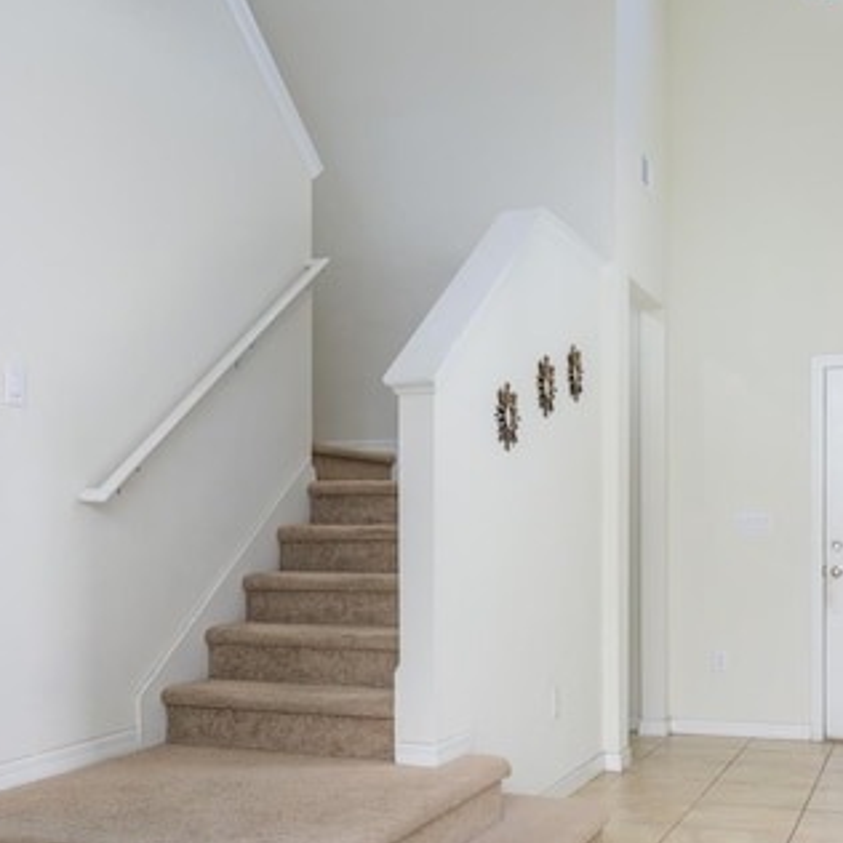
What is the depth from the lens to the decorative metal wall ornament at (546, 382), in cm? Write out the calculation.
Edges: (544, 355), (549, 416)
Physical span across the view ≈ 23.0 cm
Apparent span = √((549 − 544)² + (416 − 355)²) = 61 px
Focal length ≈ 1150 px
Depth = focal length × physical span / apparent span = 1150 × 23.0 / 61 = 433.6 cm
